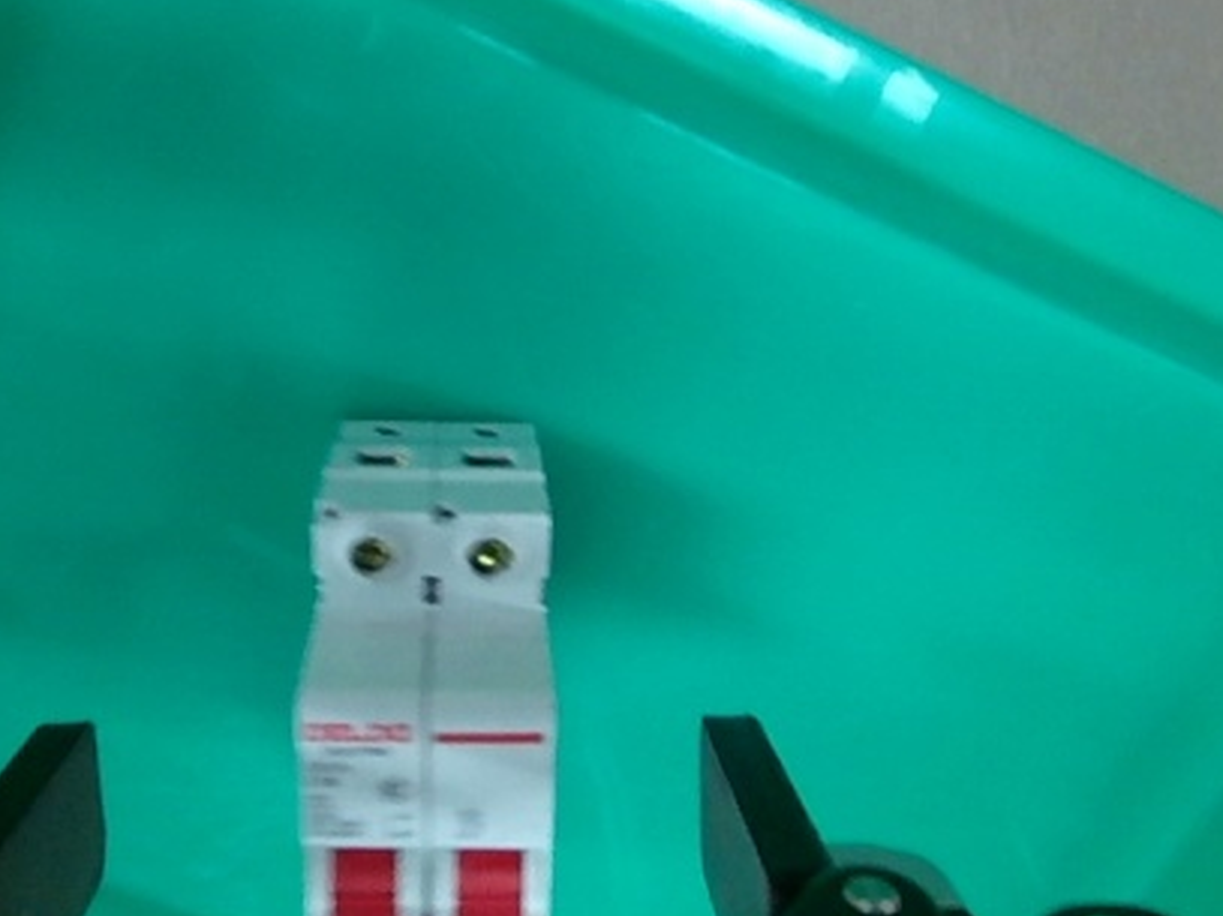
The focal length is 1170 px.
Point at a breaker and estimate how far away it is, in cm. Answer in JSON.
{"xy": [428, 701], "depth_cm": 15.7}
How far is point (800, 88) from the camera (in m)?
0.170
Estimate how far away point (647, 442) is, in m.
0.214
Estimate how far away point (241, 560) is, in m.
0.221
